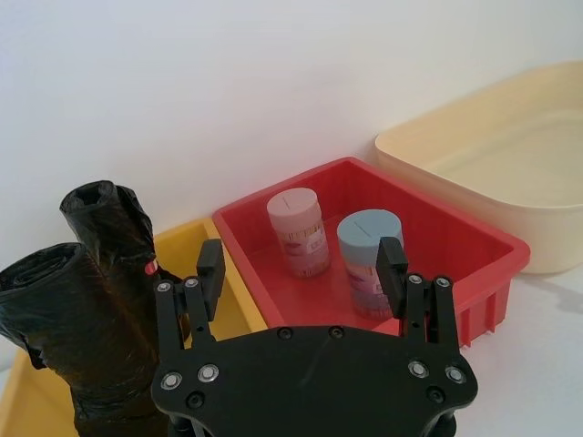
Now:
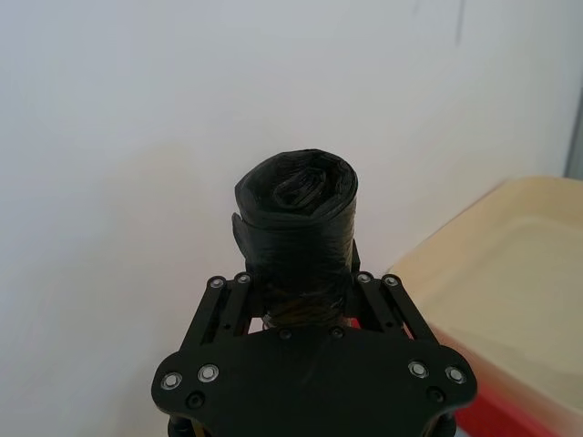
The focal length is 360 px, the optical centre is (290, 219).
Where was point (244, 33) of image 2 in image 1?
out of view
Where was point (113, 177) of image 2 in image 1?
out of view
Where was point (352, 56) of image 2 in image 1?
out of view
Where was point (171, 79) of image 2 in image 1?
out of view
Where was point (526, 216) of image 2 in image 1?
[556, 115]
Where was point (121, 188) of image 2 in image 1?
out of view
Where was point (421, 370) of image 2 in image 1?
on the gripper
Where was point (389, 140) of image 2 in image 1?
out of view
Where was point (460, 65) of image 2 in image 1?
out of view
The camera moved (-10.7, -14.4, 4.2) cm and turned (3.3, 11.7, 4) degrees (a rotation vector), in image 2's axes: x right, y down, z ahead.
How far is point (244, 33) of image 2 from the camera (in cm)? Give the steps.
Match in image 1: out of view, so can't triangulate
Depth by eye ≈ 22.0 cm
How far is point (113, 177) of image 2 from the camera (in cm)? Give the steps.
Match in image 1: out of view, so can't triangulate
Depth by eye ≈ 21.5 cm
